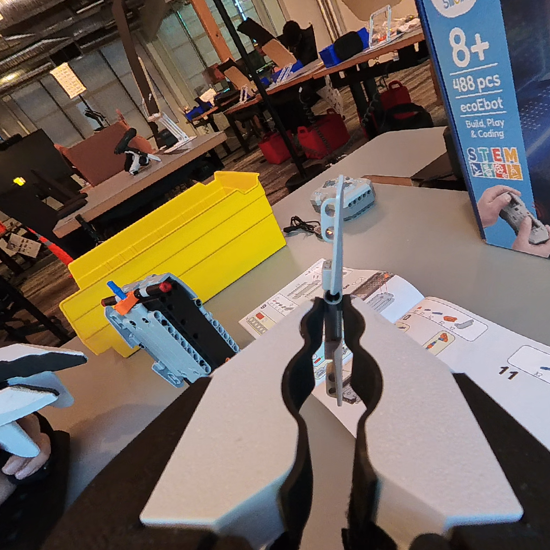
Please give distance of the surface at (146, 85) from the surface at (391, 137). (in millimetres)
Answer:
1598mm
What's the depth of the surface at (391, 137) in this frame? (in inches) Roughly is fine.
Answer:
30in
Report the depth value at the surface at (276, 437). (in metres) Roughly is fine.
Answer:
0.08m
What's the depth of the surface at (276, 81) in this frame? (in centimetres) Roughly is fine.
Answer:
374cm
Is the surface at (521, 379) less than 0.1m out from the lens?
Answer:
No
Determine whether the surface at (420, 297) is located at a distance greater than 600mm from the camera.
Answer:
No
